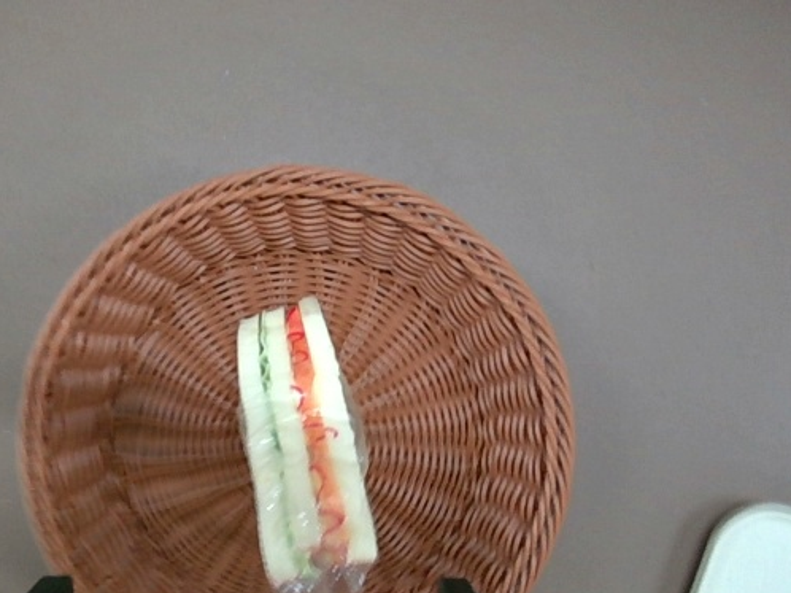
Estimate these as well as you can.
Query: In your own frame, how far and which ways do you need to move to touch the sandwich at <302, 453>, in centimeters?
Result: right: 1.1 cm; up: 0.5 cm; forward: 11.5 cm
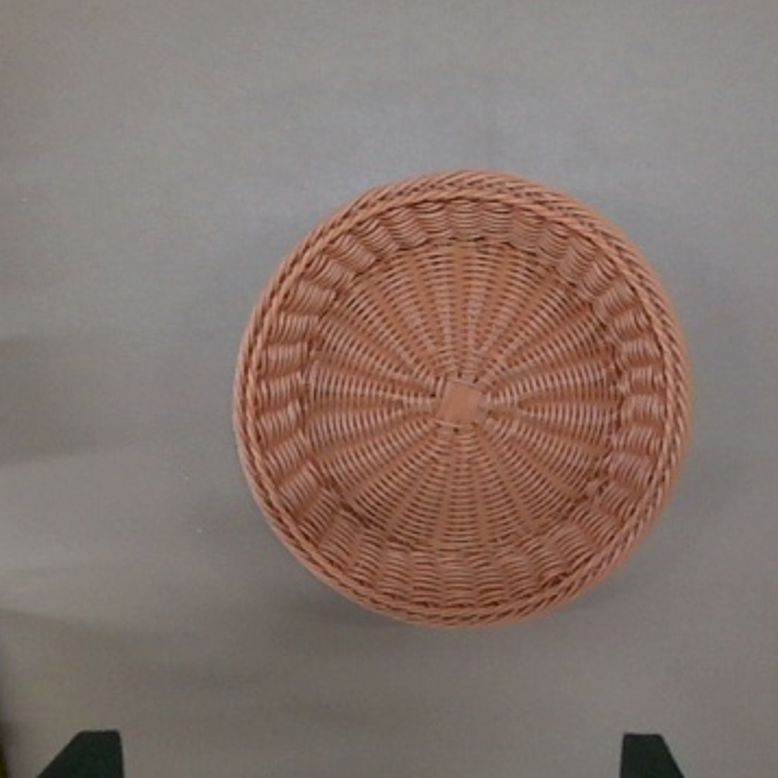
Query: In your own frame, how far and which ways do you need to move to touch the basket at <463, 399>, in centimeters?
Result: right: 2.9 cm; up: 3.3 cm; forward: 43.6 cm
